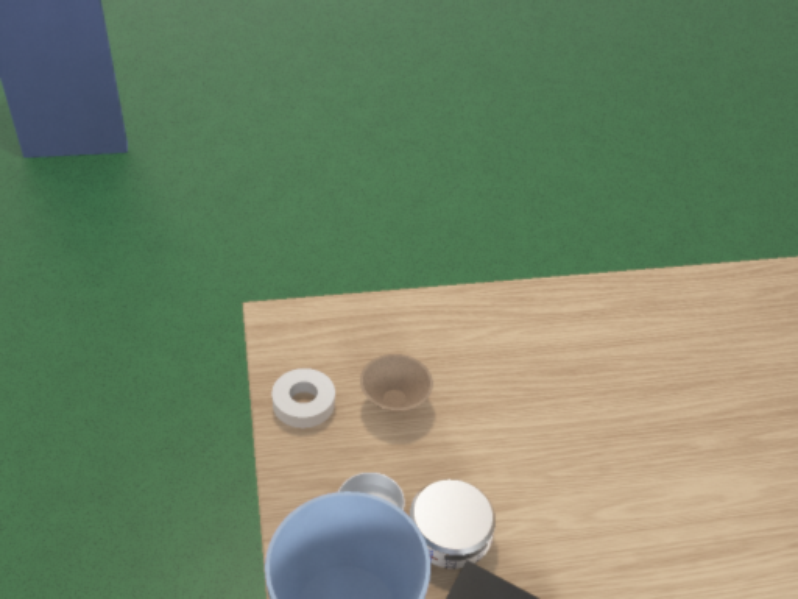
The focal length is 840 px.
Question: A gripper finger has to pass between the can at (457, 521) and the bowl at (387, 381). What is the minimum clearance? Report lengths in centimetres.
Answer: 9.3

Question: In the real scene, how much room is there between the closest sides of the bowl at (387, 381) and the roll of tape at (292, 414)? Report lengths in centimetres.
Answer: 3.1

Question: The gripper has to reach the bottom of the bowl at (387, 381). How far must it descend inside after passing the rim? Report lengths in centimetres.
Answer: 3.1

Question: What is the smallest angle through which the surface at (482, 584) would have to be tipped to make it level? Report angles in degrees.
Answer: 0

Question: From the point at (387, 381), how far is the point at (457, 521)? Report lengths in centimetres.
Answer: 20.8

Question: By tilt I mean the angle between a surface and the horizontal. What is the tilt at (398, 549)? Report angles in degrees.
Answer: 78

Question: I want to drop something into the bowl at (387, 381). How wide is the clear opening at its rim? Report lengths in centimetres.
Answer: 7.5

